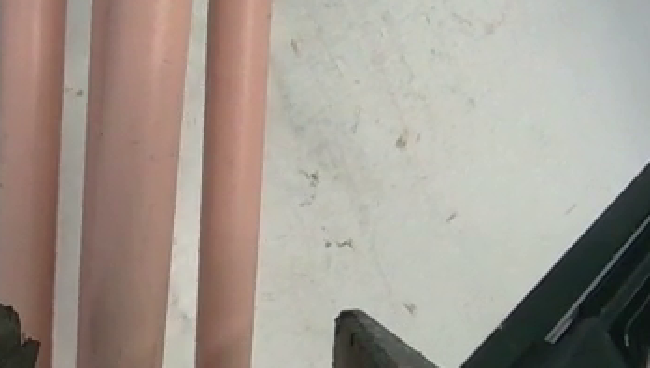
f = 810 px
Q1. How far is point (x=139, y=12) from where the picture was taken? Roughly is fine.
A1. 12 cm.

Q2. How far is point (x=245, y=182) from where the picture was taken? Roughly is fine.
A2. 16 cm.

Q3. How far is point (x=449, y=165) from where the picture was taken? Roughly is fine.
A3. 37 cm.

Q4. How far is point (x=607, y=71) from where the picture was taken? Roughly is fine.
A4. 48 cm.

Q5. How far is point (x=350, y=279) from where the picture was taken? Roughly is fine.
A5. 32 cm.

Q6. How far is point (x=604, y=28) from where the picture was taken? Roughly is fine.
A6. 49 cm.

